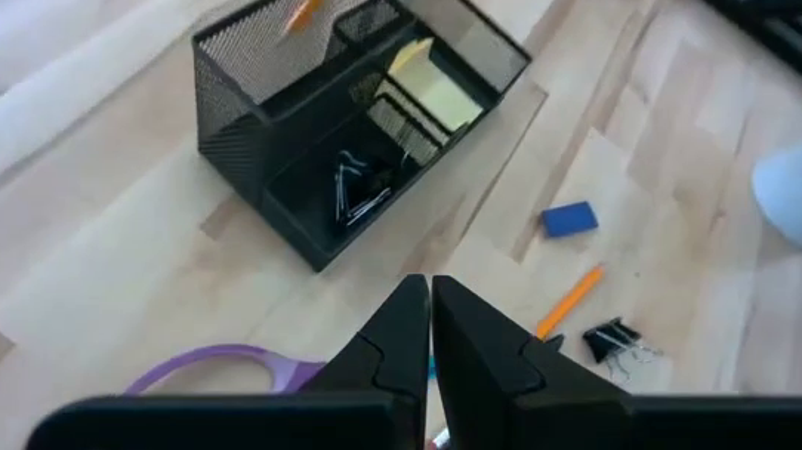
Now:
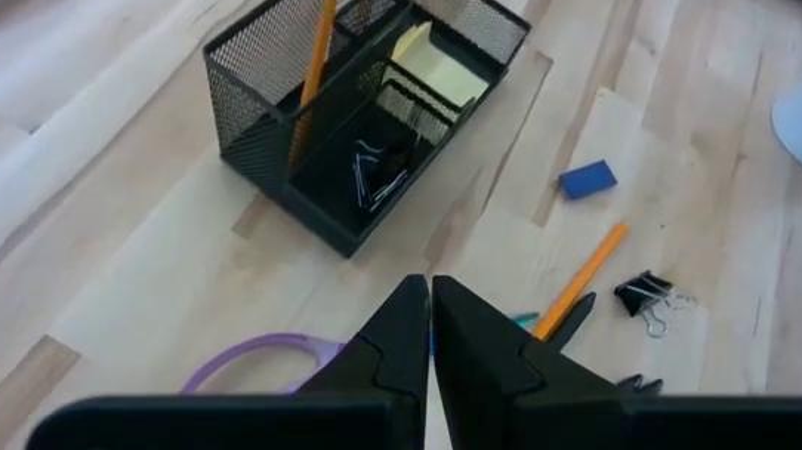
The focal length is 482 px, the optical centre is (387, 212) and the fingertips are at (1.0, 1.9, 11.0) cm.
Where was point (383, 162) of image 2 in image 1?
[367, 176]
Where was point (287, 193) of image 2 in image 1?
[263, 196]
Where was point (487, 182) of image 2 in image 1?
[469, 210]
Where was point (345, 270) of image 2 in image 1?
[313, 284]
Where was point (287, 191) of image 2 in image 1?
[263, 194]
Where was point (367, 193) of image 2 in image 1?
[346, 206]
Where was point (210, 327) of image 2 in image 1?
[161, 330]
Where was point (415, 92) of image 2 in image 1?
[408, 109]
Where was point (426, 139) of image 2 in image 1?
[413, 159]
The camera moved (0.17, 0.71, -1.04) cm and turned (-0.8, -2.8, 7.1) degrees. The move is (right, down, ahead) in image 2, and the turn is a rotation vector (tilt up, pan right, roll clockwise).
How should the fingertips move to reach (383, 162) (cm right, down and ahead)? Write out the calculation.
Same point in image 1: (367, 176)
Lens distortion: small
Corrected for the turn = (367, 176) rotated by (0.8, 2.8, -7.1) degrees = (386, 171)
Disparity in y = 171 - 162 = 9 px, too small to triangulate
Estimated depth ≈ 31.1 cm
Right of the camera = (x - centre x) × depth / focal length = (383 - 387) × 31.1 / 482 = -0.3 cm
Down from the camera = (y - centre y) × depth / focal length = (162 - 212) × 31.1 / 482 = -3.2 cm
From the fingertips = (right, down, depth) - fingertips = (-0.3, -3.2, 31.1) - (1.0, 1.9, 11.0) = (-1.3, -5.1, 20.1) cm
Between the fingers? no
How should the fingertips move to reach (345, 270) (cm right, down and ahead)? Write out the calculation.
Same point in image 1: (313, 284)
Lens distortion: small
Corrected for the turn = (313, 284) rotated by (0.8, 2.8, -7.1) degrees = (346, 284)
Disparity in y = 284 - 270 = 14 px
Pixels from centre = 284 - 212 = 72 px
Depth = (focal length × move down - pixels from centre × move ahead) / disparity = (482 × 0.71 - 72 × (-1.04)) / 14 = (342.22 - (-74.88)) / 14 = 417.1 / 14 = 29.8 cm
Right of the camera = (x - centre x) × depth / focal length = (345 - 387) × 29.8 / 482 = -2.6 cm
Down from the camera = (y - centre y) × depth / focal length = (270 - 212) × 29.8 / 482 = 3.6 cm
From the fingertips = (right, down, depth) - fingertips = (-2.6, 3.6, 29.8) - (1.0, 1.9, 11.0) = (-3.6, 1.7, 18.8) cm
Between the fingers? no
